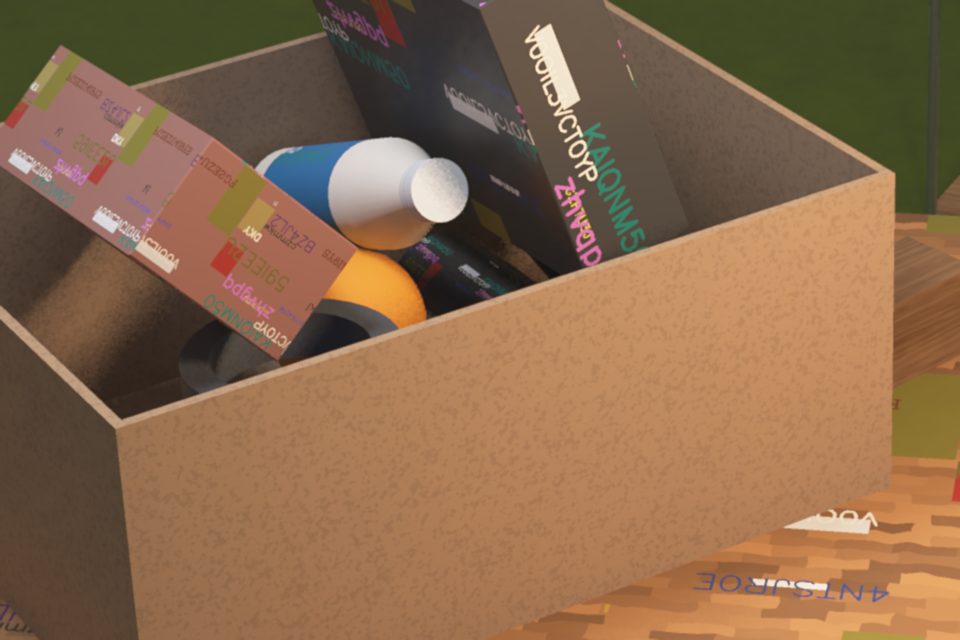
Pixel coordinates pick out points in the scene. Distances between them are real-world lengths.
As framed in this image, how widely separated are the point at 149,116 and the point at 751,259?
11.09 inches

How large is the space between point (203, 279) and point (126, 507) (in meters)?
0.14

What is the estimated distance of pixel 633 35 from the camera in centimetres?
180.9

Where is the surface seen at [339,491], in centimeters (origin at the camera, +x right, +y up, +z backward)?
(-6.1, -7.5, -154.8)

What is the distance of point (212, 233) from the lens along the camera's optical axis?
1589 millimetres

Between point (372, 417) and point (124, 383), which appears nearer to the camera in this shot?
point (372, 417)

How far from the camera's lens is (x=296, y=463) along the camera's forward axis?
5.019 ft

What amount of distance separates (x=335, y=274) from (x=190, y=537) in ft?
0.56

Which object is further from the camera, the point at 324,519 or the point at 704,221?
the point at 704,221

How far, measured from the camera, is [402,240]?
5.613 feet

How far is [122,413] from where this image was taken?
181.8 centimetres

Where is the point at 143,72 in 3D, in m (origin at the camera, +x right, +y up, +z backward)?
(-0.362, 0.266, -3.829)

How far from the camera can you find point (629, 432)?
1.62 m

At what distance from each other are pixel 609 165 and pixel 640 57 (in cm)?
17.4

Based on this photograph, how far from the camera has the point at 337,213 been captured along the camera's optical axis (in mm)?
1716

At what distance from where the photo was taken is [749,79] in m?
3.74

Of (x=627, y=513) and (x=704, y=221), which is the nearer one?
(x=627, y=513)
